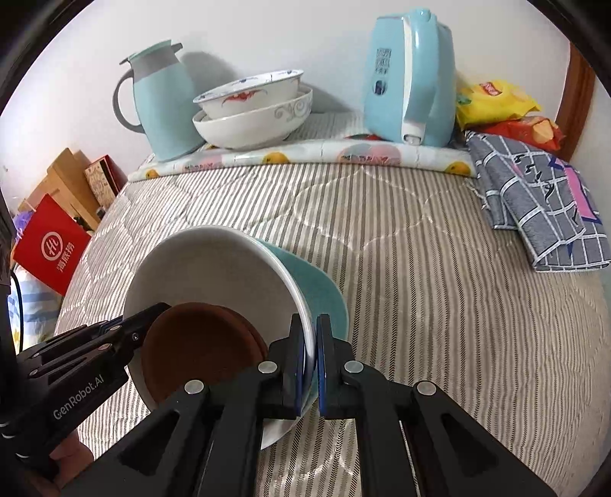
How far are the surface at [176, 239] and the surface at [395, 308] from each other?
A. 16.9 centimetres
B. 27.7 centimetres
A
How far are the surface at [256, 360] and the surface at [481, 254] from each other?
A. 23.2 centimetres
B. 39.4 centimetres
A
How far are the surface at [242, 246] and the surface at [347, 250] from each other?
A. 3.0 centimetres
B. 12.3 centimetres
C. 6.1 centimetres
B
i need the depth for the surface at [176, 239]
A. 7.4 centimetres
B. 4.6 centimetres
C. 11.8 centimetres
C
I want the one farther from the camera, the surface at [481, 254] or the surface at [256, 360].
A. the surface at [481, 254]
B. the surface at [256, 360]
A
I'd like the distance from the camera to the surface at [395, 308].
A. 18.5 centimetres
B. 10.5 centimetres
A
